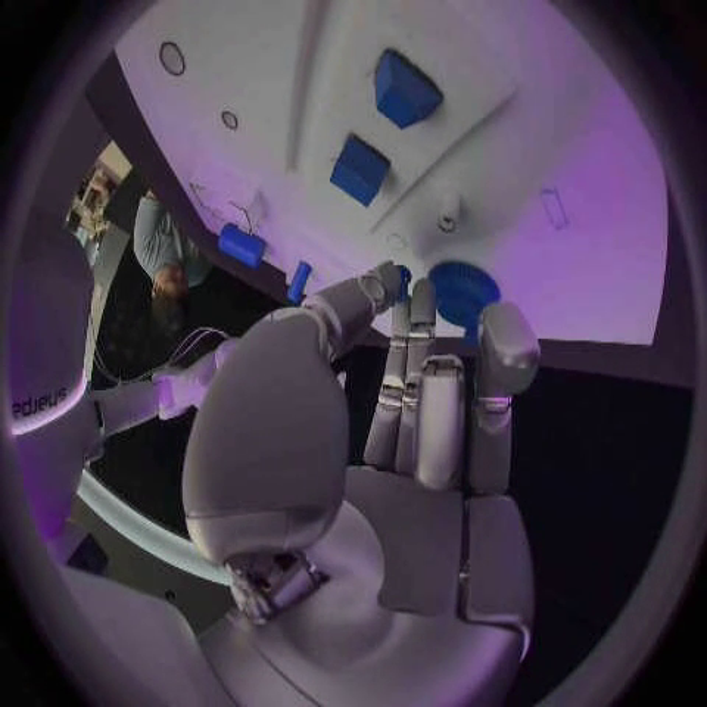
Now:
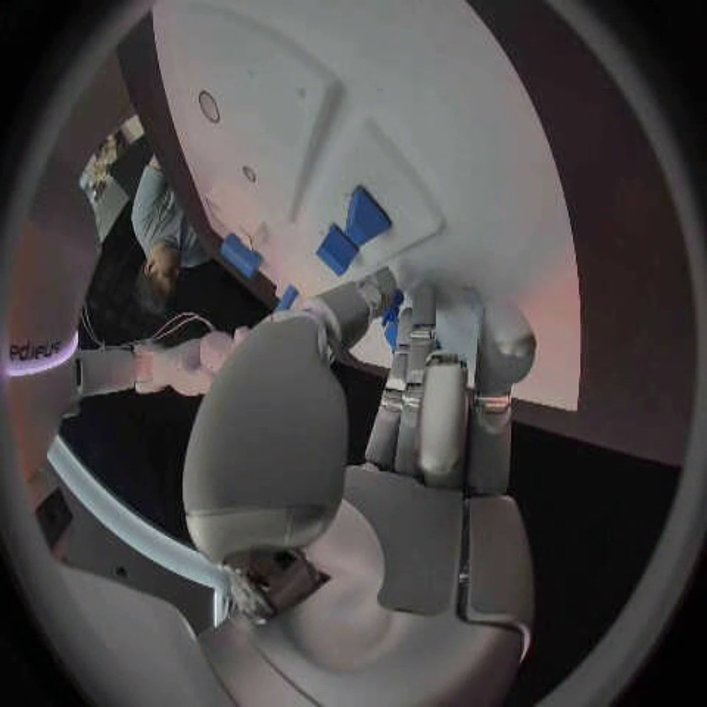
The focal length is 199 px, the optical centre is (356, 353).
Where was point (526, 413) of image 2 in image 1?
[588, 358]
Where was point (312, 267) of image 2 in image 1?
[326, 225]
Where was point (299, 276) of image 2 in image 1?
[312, 245]
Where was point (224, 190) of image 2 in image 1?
[208, 165]
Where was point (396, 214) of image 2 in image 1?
[446, 84]
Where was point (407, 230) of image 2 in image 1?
[463, 107]
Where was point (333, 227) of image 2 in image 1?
[351, 137]
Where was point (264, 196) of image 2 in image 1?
[253, 143]
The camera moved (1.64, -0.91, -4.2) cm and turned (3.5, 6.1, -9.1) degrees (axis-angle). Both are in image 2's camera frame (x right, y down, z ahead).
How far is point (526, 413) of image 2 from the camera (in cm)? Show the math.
Same point in image 1: (588, 358)
Lens distortion: too large to triangulate
Depth by eye ~ 18.7 cm
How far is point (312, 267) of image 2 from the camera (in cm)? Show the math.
Same point in image 1: (326, 225)
Lens distortion: too large to triangulate
Depth by eye ~ 19.9 cm
